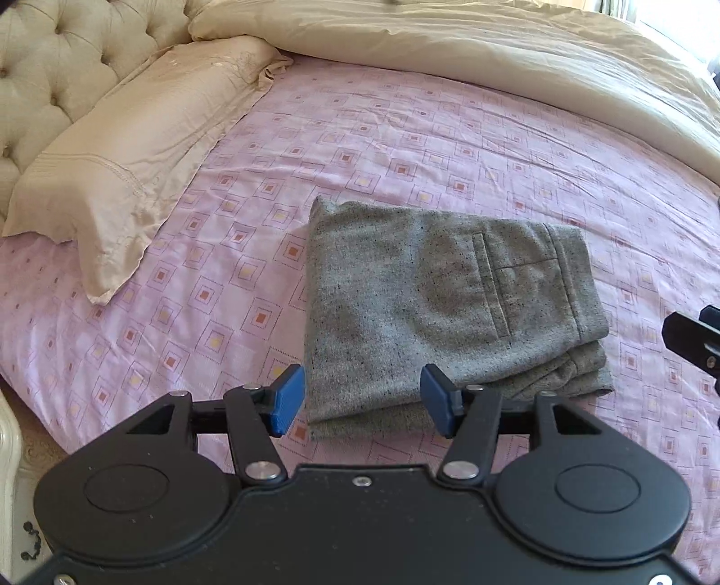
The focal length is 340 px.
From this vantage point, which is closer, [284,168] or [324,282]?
[324,282]

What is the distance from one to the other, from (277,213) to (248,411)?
1.198 ft

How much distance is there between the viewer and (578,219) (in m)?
0.392

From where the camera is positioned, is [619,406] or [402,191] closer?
[619,406]

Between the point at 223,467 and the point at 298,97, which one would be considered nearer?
the point at 223,467

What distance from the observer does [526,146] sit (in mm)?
474

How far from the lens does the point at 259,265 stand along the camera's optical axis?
14.78 inches

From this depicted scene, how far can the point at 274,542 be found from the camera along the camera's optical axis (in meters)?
0.042

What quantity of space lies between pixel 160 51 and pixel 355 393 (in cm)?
96.8

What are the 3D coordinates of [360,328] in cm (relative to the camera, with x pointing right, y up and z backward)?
(-0.2, -2.9, -29.4)

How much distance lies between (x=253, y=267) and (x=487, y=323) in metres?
0.260

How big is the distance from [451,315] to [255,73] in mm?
677

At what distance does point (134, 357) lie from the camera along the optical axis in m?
0.327

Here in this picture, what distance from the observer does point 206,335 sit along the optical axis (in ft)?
1.106

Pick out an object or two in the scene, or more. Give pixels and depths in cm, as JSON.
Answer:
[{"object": "grey speckled pants", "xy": [441, 311], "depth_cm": 30.2}, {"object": "cream pillow", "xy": [135, 149], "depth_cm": 39.8}, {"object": "pink patterned bed sheet", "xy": [405, 135], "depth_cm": 48.6}]

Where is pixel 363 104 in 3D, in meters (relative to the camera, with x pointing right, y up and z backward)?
(0.001, 0.345, -0.542)

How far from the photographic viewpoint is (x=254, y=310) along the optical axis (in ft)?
1.146

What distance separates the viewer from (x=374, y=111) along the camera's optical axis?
0.527 m
